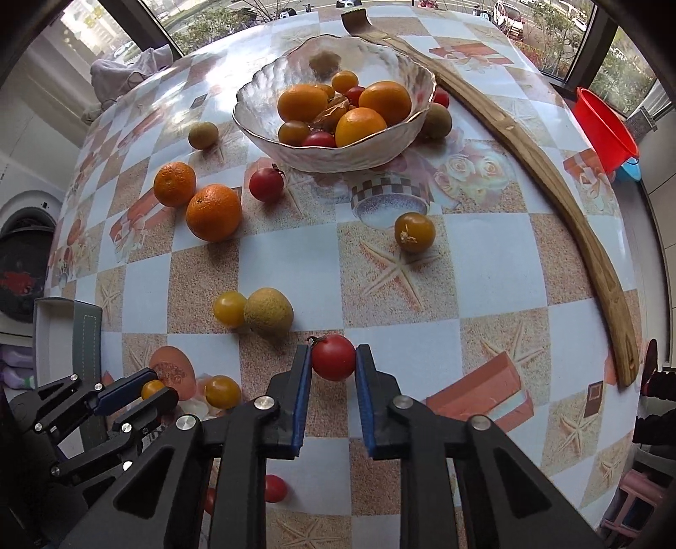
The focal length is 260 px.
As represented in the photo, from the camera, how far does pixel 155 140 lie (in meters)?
0.216

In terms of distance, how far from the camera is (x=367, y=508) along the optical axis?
0.120 meters

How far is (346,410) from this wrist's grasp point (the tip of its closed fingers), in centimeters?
3.4

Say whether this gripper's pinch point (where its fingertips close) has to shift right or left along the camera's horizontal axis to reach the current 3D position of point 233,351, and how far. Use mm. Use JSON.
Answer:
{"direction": "left", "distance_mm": 64}

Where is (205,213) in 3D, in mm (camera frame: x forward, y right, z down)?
(140, -77, -45)

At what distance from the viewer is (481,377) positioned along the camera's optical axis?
12.5 centimetres

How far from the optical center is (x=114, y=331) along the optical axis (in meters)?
0.178

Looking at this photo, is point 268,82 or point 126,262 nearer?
point 268,82

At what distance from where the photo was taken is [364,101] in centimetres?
13.7

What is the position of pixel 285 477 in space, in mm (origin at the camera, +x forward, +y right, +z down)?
(133, -29, 121)

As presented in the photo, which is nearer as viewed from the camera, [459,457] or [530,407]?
[459,457]

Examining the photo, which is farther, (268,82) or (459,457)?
(268,82)

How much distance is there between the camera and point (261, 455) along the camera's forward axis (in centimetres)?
5.8

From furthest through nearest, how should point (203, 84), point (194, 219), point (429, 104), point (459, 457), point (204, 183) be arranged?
1. point (203, 84)
2. point (204, 183)
3. point (194, 219)
4. point (429, 104)
5. point (459, 457)

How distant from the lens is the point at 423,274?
0.142 meters

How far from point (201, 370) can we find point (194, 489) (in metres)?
0.121

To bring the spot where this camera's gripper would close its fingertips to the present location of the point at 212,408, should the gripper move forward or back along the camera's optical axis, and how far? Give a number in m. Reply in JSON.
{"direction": "forward", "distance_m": 0.020}

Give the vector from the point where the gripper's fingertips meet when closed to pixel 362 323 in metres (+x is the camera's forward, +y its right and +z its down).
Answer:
(0.014, 0.016, -0.017)

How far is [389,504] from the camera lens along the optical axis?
11.8cm

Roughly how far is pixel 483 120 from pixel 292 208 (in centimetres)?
16.4

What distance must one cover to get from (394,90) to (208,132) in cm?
15.4

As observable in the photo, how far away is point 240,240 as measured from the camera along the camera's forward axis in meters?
0.166

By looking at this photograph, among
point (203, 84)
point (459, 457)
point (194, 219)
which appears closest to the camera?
point (459, 457)

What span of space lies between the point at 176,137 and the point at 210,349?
225mm

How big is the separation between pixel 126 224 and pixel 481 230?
30.8cm

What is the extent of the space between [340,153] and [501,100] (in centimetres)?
18.4

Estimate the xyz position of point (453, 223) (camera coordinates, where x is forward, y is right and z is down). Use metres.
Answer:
(0.143, 0.074, -0.040)
